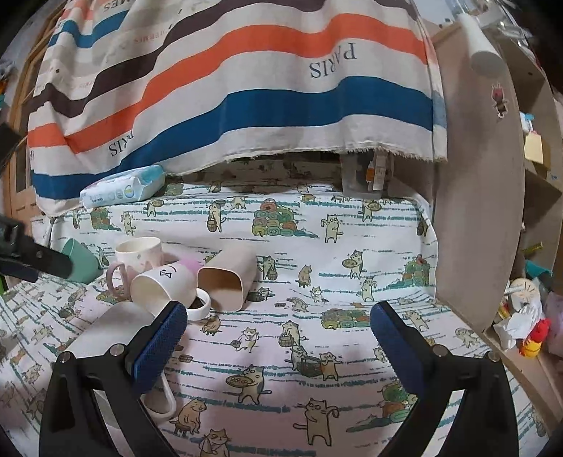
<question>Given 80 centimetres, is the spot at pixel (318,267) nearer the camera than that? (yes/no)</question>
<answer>Yes.</answer>
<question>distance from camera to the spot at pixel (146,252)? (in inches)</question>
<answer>Approximately 11.1 inches.</answer>
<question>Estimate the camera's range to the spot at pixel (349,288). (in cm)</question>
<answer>Approximately 38.0 centimetres.</answer>
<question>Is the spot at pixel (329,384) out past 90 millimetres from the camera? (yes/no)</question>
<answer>Yes.</answer>
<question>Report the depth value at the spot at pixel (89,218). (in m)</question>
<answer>Approximately 0.372 metres.</answer>
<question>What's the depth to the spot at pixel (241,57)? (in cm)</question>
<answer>Approximately 28.0 centimetres.</answer>
